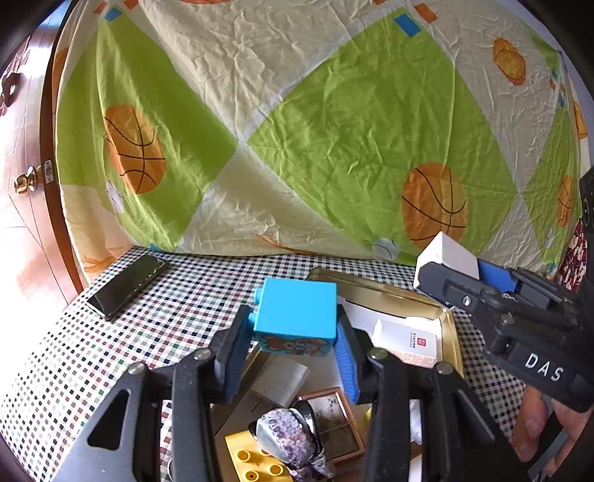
Prompt: Estimate depth: the blue block at x=295, y=315.
Response: Approximately 10.4 centimeters.

Prompt: Say the depth of the checkered tablecloth at x=111, y=352.
Response: Around 19.0 centimeters.

Prompt: In three-dimensional space, how far apart are the blue block at x=295, y=315 and the tray at x=386, y=293?
Response: Looks like 21.3 centimeters.

Prompt: Determine the distance from the checkered tablecloth at x=111, y=352 to the wrinkled bedsheet at x=297, y=148.
Response: About 36.0 centimeters, straight-line.

Prompt: Where along the depth axis is the wrinkled bedsheet at x=297, y=148, counting from the camera?
Response: Close to 29.0 centimeters.

